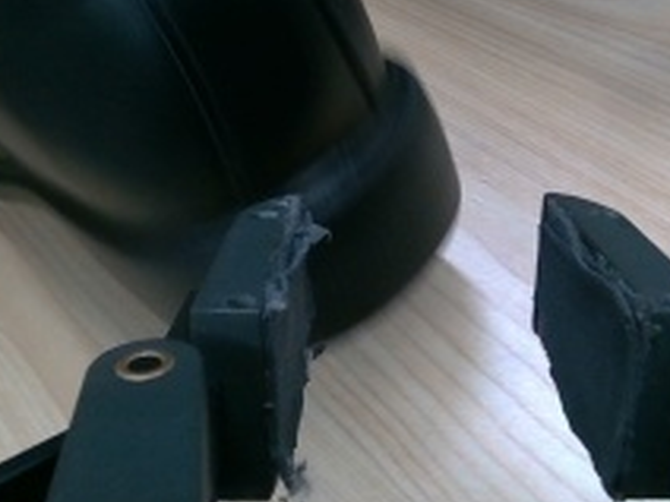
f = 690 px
deeper object, the point at 598,89 vs the point at 191,472:
The point at 598,89
deeper object, the point at 428,314 vs the point at 336,42:
The point at 428,314
deeper object, the point at 241,374 vs the point at 542,96:
The point at 542,96
the point at 93,115 distance to camera:
15 cm
real distance the point at 241,374 to the point at 336,42:
10 cm
spatial distance the point at 93,115 to the point at 598,89:
16 cm
